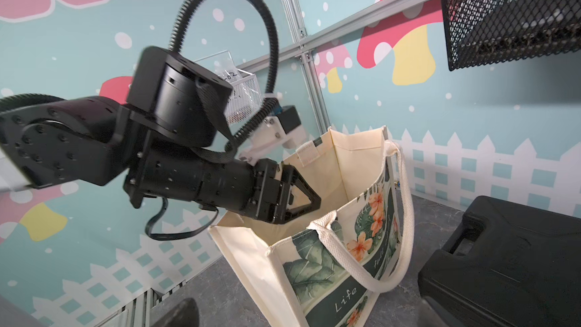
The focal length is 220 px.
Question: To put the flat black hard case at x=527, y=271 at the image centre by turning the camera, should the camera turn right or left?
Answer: right

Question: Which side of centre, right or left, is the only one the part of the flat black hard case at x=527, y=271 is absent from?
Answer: left

